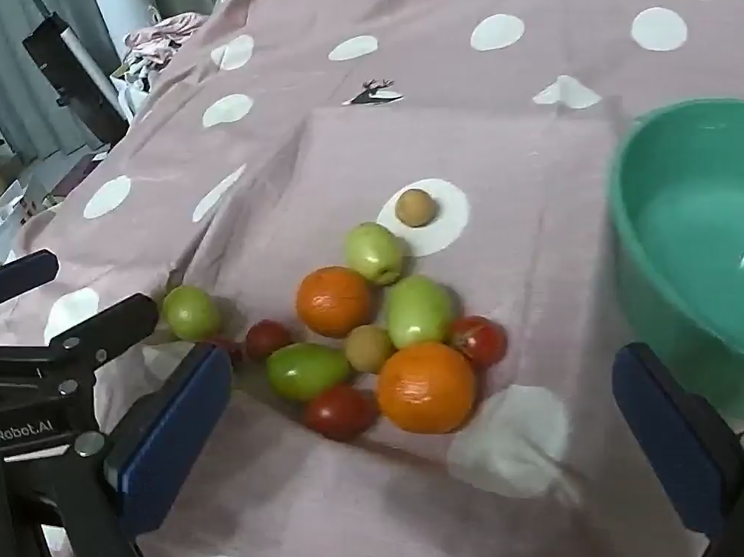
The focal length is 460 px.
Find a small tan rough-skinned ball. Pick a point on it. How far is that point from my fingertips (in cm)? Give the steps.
Where the fingertips would meet: at (431, 342), depth ~ 12.9 cm
Small tan rough-skinned ball: at (369, 346), depth ~ 23.1 cm
Forward = object depth - fingertip depth = 23.1 - 12.9 = 10.2 cm
Right of the fingertips ~ -3.2 cm
Down from the fingertips ~ 3.1 cm
Distance = sqrt(forward**2 + right**2 + down**2) = sqrt(10.2**2 + (-3.2)**2 + 3.1**2) = 11.1 cm
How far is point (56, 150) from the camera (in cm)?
167.0
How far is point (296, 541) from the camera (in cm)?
16.4
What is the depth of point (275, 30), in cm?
63.6
